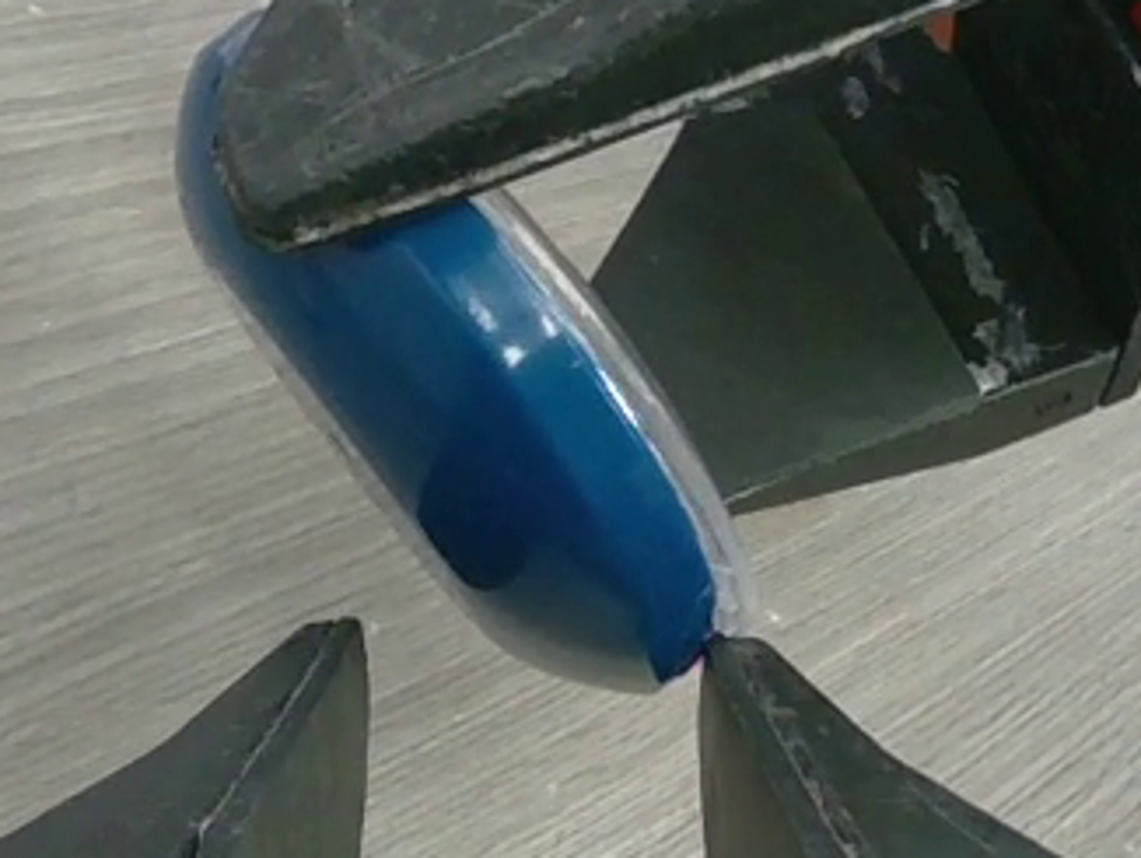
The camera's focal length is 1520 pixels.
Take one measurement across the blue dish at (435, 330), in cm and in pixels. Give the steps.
True size ≈ 2.3 cm
Opposite edges: (338, 442), (565, 267)
Size in the image = √((565 - 338)² + (442 - 267)²) = 287 px
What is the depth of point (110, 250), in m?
0.343
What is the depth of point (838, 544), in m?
0.380
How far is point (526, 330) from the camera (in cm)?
10.9
